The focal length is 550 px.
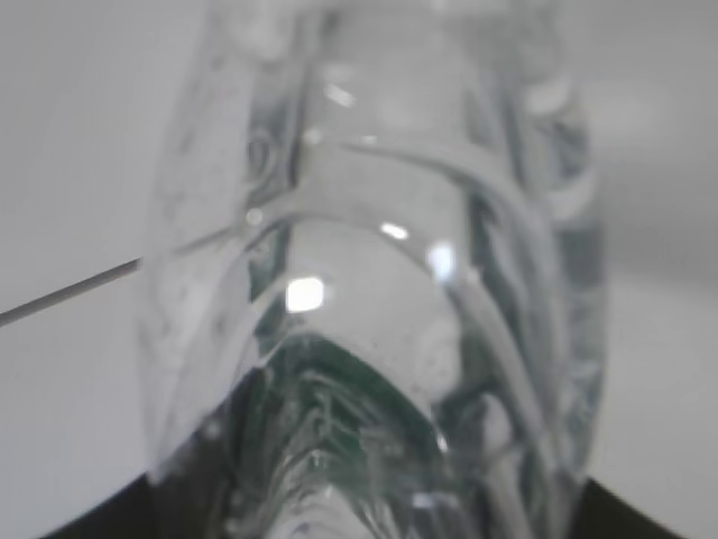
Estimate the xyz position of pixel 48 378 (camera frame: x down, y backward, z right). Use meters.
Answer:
(0.081, -0.354, -0.197)

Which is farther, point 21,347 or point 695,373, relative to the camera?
point 21,347

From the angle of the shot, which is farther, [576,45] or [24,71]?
[24,71]

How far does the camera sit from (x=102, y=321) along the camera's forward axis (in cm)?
36.6

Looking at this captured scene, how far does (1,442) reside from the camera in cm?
34.6

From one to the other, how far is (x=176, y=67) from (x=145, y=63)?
2.0cm

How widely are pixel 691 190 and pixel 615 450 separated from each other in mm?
169

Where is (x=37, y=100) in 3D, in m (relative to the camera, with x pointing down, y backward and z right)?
(-0.087, -0.323, -0.186)

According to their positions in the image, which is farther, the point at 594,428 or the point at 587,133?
the point at 594,428

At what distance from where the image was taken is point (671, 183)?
23.7cm

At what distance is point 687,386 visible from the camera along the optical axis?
26.9 centimetres

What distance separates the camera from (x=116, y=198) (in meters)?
0.357

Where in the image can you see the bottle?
(381, 282)

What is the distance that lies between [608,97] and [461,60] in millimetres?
79

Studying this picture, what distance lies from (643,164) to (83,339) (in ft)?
1.112

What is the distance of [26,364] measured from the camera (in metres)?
0.345

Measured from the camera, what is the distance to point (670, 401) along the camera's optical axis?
28.0cm

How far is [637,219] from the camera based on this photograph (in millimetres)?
256
